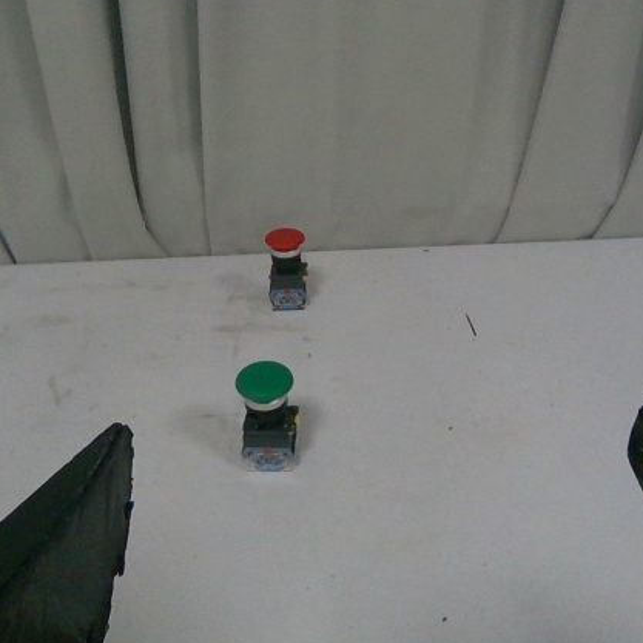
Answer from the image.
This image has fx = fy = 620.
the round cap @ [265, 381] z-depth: 401 mm
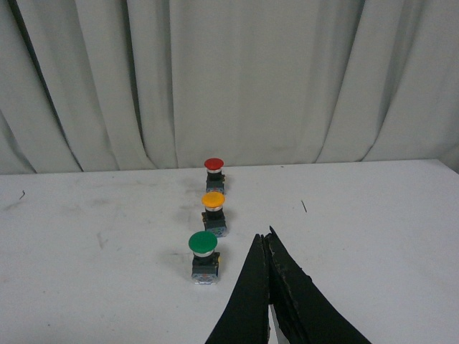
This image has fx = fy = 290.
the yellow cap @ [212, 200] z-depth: 452 mm
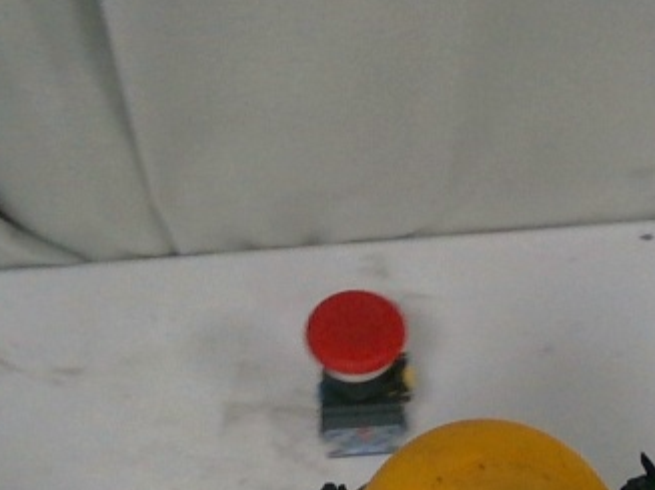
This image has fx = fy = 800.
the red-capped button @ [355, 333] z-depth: 296 mm
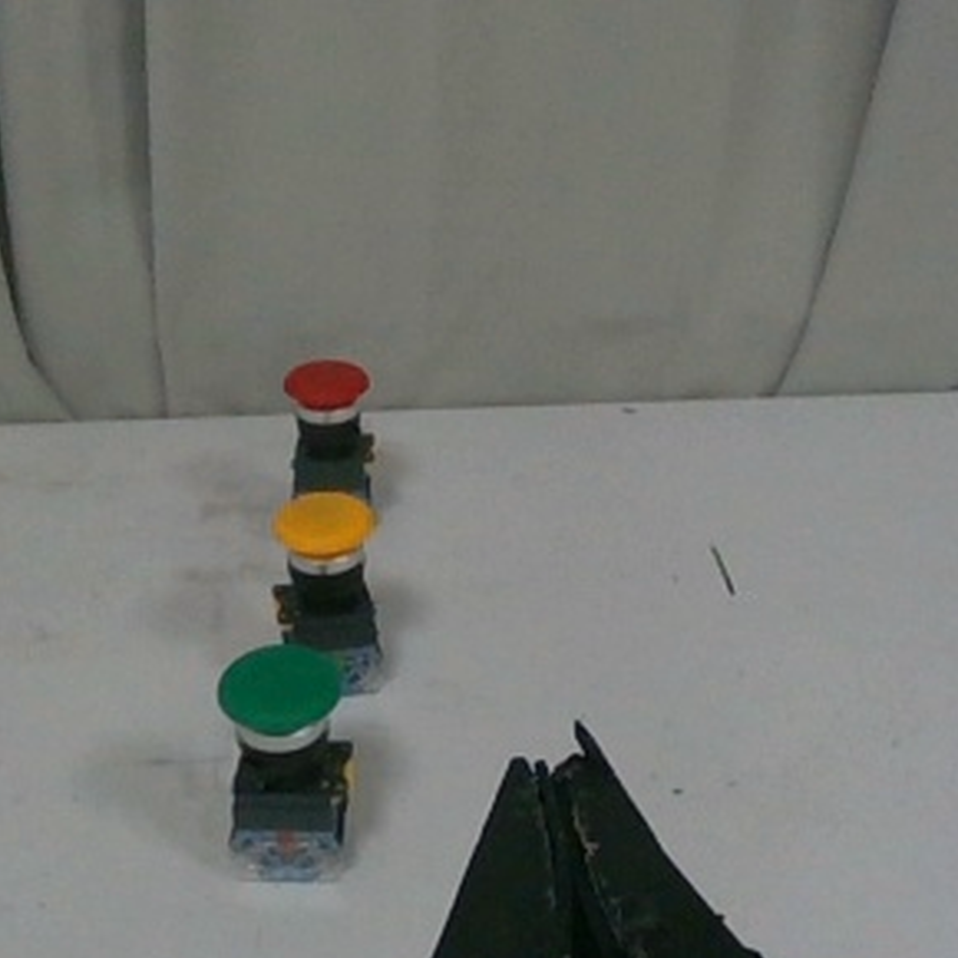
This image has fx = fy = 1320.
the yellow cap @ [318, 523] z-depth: 480 mm
